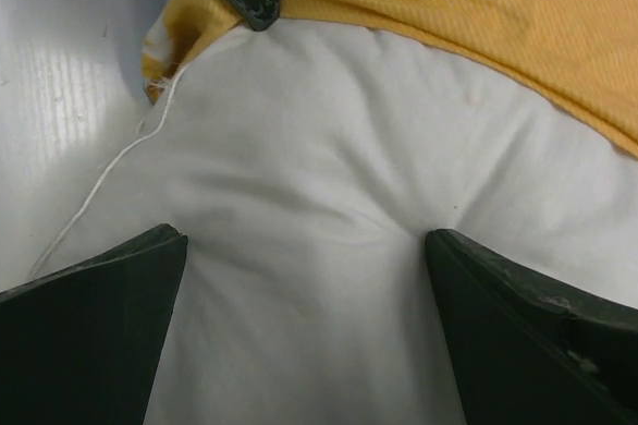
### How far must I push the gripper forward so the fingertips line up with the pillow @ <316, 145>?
0.022 metres

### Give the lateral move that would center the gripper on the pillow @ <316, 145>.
0.004 metres right

